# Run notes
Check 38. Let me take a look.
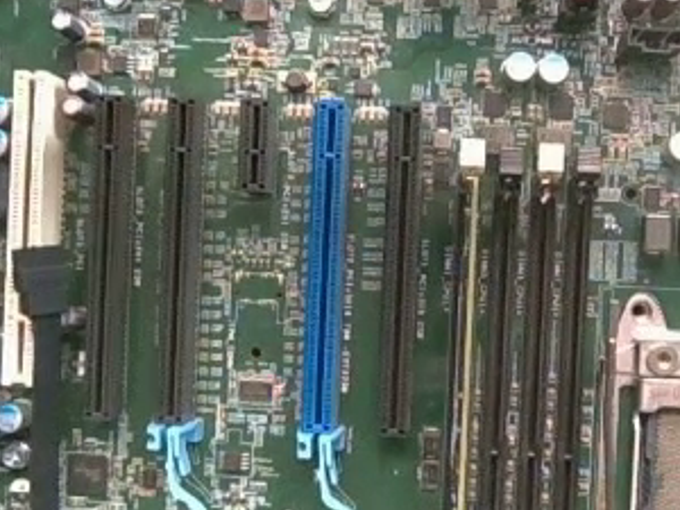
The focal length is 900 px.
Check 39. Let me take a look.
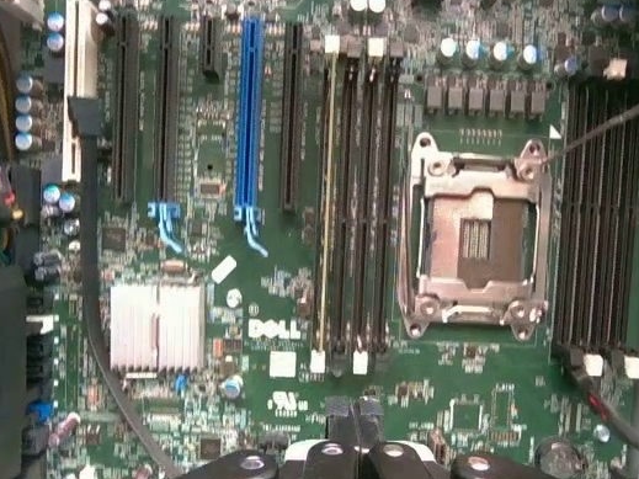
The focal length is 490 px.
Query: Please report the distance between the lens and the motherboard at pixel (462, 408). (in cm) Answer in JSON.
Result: {"answer_cm": 25.0}
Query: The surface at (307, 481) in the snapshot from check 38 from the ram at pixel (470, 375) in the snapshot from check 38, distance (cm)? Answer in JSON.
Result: {"answer_cm": 5.6}
